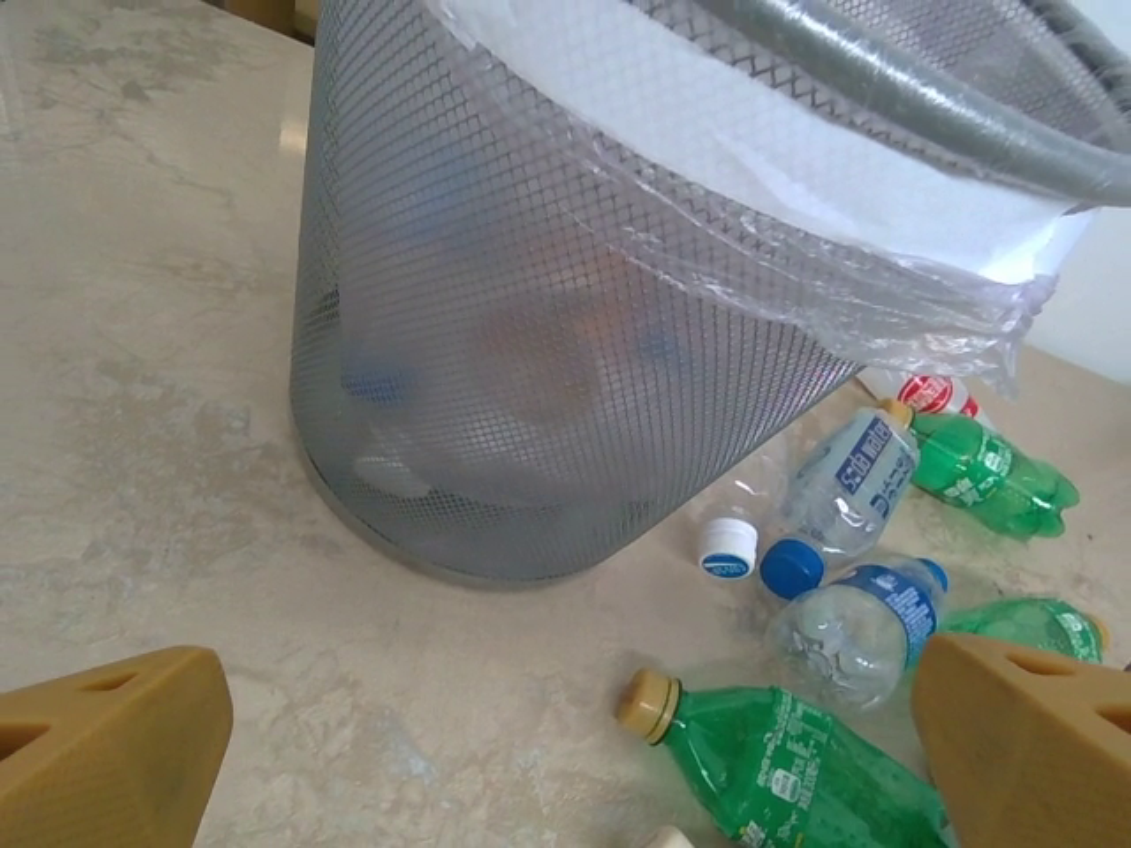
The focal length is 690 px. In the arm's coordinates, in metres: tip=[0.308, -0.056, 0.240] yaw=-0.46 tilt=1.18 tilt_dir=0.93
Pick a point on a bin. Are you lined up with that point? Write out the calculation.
Bin: at (532, 354)
Spot straight below the gripper: below the image
Gap right in the image: about 0.011 m
Gap up in the image: about 0.107 m
Image right, in the arm's axes = (cos(yaw), sin(yaw)) = (cos(-0.46), sin(-0.46)) = (0.896, -0.444)
Image up, in the arm's axes = (-sin(yaw), cos(yaw)) = (0.444, 0.896)
Move = gap right * image right + gap up * image up = 0.011 * (0.896, -0.444) + 0.107 * (0.444, 0.896) = (0.057, 0.091) m
Target = tip + move = (0.308, -0.056) + (0.057, 0.091) = (0.365, 0.035) m
Length of the move = sqrt(0.057^2 + 0.091^2) = 0.107 m
Lined up (within 0.02 m)? 0.107 >= 0.02, so no
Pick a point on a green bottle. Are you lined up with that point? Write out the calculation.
Green bottle: at (796, 769)
Spot straight below the gripper: below the image
Gap right in the image: about 0.198 m
Gap up in the image: about 0.041 m
Image right, in the arm's axes = (cos(yaw), sin(yaw)) = (cos(-0.46), sin(-0.46)) = (0.896, -0.444)
Image up, in the arm's axes = (-sin(yaw), cos(yaw)) = (0.444, 0.896)
Move = gap right * image right + gap up * image up = 0.198 * (0.896, -0.444) + 0.041 * (0.444, 0.896) = (0.196, -0.051) m
Target = tip + move = (0.308, -0.056) + (0.196, -0.051) = (0.504, -0.107) m
Length of the move = sqrt(0.196^2 + (-0.051)^2) = 0.203 m
Lined up (within 0.02 m)? 0.203 >= 0.02, so no
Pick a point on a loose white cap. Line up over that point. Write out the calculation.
Loose white cap: at (725, 550)
Spot straight below the gripper: below the image
Gap right in the image: about 0.172 m
Gap up in the image: about 0.144 m
Image right, in the arm's axes = (cos(yaw), sin(yaw)) = (cos(-0.46), sin(-0.46)) = (0.896, -0.444)
Image up, in the arm's axes = (-sin(yaw), cos(yaw)) = (0.444, 0.896)
Move = gap right * image right + gap up * image up = 0.172 * (0.896, -0.444) + 0.144 * (0.444, 0.896) = (0.218, 0.053) m
Target = tip + move = (0.308, -0.056) + (0.218, 0.053) = (0.526, -0.003) m
Length of the move = sqrt(0.218^2 + 0.053^2) = 0.224 m
Lined up before the move (within 0.02 m)? 0.224 >= 0.02, so no
